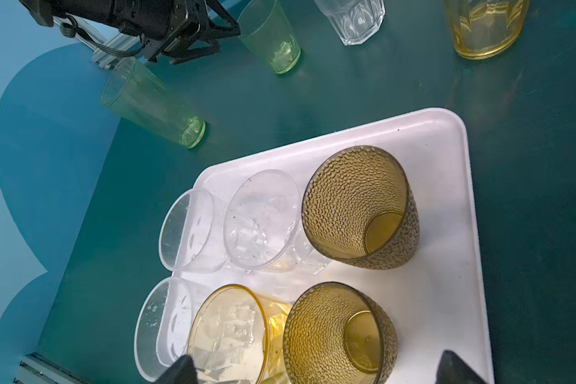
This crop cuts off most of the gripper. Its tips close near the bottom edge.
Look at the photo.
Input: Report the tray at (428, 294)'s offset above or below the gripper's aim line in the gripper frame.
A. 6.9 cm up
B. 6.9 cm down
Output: B
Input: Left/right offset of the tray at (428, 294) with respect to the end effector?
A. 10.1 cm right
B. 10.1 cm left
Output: A
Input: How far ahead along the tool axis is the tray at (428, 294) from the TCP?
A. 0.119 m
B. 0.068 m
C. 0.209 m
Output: A
